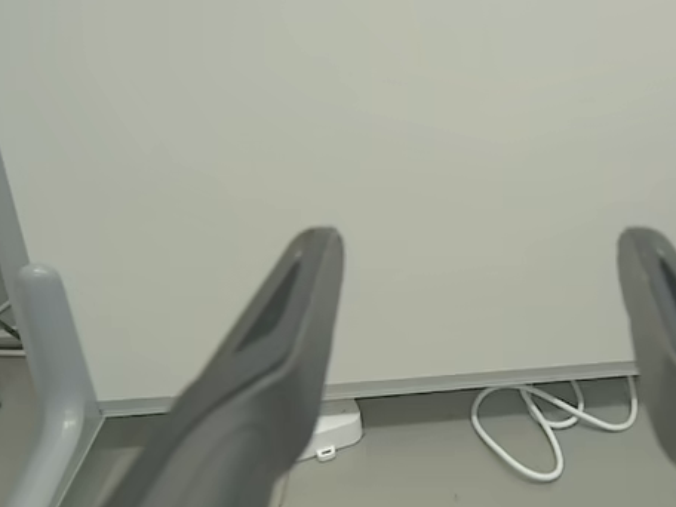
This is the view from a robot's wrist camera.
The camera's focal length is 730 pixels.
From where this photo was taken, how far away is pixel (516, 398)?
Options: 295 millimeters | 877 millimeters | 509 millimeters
877 millimeters
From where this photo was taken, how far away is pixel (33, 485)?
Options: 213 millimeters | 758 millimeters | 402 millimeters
758 millimeters
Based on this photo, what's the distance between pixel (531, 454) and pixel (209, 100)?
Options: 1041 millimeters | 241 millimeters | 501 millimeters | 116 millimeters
501 millimeters
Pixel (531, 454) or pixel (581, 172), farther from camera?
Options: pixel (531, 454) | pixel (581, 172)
pixel (531, 454)
